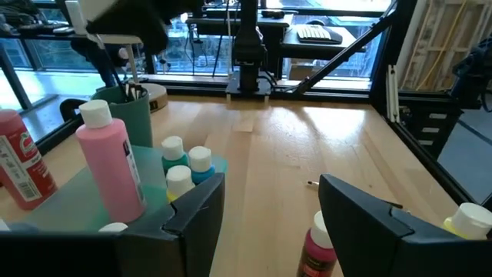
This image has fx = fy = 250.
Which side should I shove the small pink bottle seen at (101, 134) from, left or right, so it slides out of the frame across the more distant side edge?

Left.

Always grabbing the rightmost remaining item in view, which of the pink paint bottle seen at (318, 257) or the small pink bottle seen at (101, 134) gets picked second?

The small pink bottle.

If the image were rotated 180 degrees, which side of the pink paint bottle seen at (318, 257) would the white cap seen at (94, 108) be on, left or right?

Right.

